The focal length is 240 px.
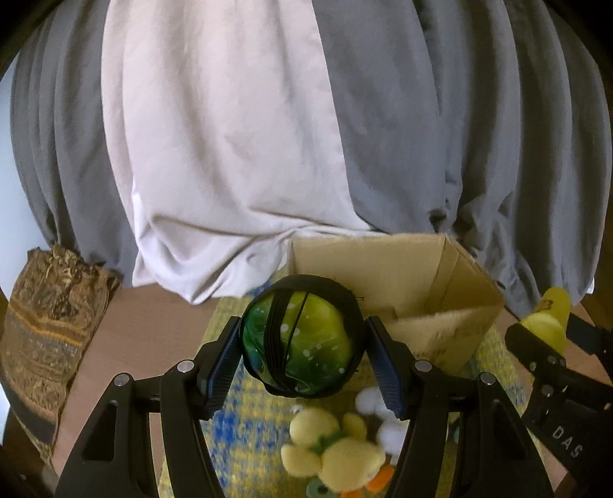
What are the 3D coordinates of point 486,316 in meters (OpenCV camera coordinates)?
(0.189, 0.059, 0.185)

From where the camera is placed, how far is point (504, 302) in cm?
18.0

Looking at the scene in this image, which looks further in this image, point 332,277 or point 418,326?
point 332,277

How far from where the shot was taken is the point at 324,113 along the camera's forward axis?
0.365 m

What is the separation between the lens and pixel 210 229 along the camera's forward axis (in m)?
0.399

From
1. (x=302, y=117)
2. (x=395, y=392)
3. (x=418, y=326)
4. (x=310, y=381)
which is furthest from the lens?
(x=302, y=117)

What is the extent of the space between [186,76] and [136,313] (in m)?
0.474

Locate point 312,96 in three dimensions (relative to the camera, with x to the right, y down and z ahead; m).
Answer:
(0.014, -0.287, 0.342)

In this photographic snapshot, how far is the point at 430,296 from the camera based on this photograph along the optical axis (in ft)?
1.167

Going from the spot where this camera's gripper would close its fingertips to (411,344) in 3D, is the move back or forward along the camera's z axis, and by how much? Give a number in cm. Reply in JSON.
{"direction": "forward", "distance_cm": 7.1}

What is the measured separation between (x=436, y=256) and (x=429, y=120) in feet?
0.697

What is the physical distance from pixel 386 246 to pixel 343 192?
0.636 ft

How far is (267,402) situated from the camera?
270 mm

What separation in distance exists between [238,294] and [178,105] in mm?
352

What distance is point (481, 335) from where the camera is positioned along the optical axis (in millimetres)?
204

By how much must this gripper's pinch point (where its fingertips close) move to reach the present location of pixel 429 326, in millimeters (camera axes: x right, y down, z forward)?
(114, 26, 56)

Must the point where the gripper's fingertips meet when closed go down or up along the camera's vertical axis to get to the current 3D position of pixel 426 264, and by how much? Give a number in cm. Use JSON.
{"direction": "up", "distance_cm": 2.8}

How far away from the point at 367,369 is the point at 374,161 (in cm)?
33.9

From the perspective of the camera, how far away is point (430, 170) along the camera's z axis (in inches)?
13.19

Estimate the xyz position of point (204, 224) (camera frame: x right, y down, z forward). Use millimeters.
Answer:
(-167, -60, 368)

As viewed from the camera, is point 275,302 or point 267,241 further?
point 267,241

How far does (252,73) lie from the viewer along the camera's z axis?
262 mm

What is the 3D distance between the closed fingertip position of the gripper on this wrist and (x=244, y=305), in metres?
0.319

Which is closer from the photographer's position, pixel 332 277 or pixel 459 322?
pixel 459 322

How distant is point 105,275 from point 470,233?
0.882 metres

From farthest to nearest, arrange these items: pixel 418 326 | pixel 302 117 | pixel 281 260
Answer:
pixel 281 260 > pixel 302 117 > pixel 418 326

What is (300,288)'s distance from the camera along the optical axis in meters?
0.096
